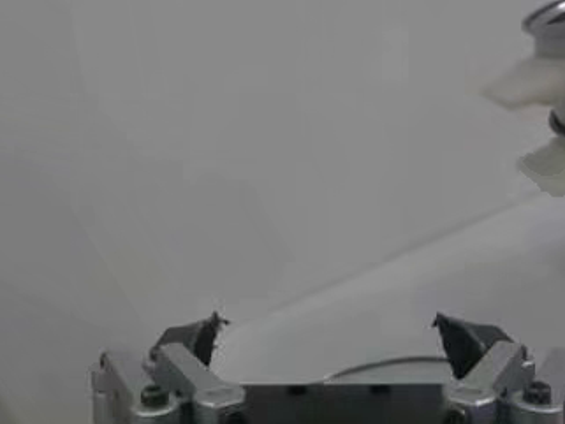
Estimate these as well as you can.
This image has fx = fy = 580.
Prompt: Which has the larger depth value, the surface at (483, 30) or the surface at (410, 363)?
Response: The surface at (483, 30).

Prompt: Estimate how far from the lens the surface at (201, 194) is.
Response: 25.8 inches.

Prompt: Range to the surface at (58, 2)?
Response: 23.2 inches.

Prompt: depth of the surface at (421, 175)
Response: 25.8 inches.

